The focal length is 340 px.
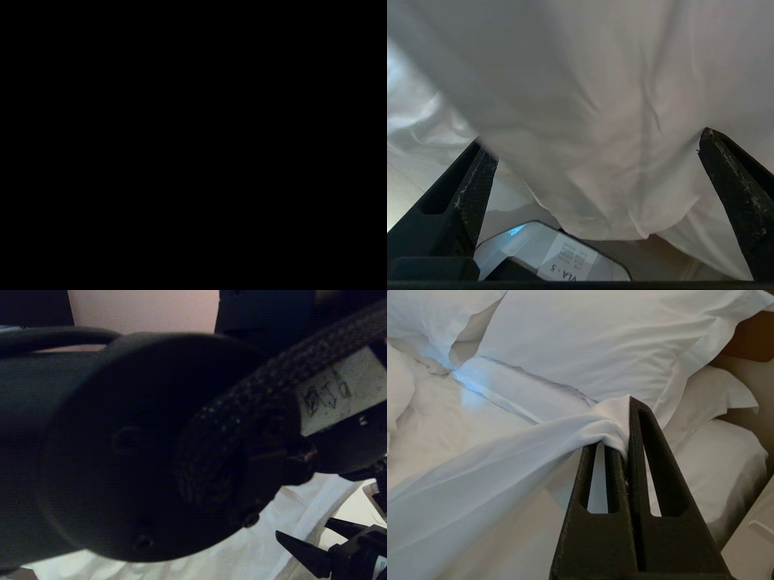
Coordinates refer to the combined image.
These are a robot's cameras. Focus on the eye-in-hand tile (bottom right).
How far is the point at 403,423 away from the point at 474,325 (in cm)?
40.3

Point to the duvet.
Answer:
(428, 494)

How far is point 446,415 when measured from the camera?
98.8 centimetres

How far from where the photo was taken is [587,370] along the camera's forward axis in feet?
2.503

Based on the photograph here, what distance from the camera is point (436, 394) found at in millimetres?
1102

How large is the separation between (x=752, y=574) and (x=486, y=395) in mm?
834

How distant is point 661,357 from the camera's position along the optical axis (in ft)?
2.308

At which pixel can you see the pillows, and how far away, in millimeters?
(616,328), 729 millimeters

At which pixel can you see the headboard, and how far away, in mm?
(767,333), 796 mm

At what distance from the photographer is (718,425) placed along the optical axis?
850mm

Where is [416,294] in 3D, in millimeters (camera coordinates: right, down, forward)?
(-646, -557, 1319)

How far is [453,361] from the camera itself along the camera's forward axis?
3.844 feet

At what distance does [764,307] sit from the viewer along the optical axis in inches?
27.63

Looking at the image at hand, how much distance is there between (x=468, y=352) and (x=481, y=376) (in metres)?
0.166

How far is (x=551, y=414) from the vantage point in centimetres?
85.6

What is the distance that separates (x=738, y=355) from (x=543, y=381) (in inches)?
20.67

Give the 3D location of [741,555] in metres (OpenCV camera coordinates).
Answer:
(0.303, 0.226, 0.626)

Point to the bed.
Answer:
(725,467)

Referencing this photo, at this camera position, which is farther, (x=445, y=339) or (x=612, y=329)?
(x=445, y=339)

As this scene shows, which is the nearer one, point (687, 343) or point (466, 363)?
point (687, 343)
